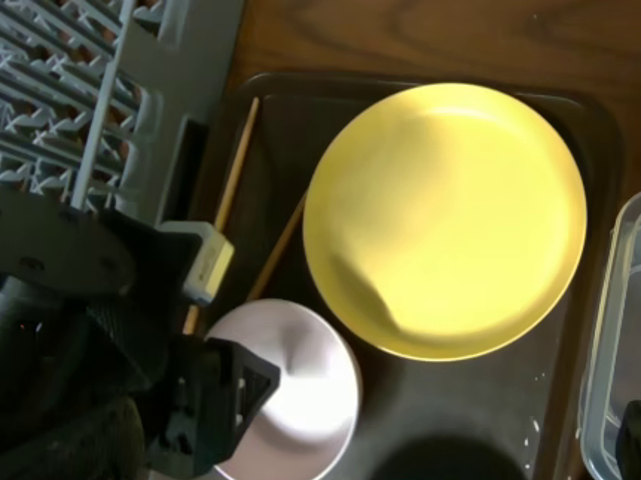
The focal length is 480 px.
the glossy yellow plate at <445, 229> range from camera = 334 millimeters.
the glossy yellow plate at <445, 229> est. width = 190 millimeters.
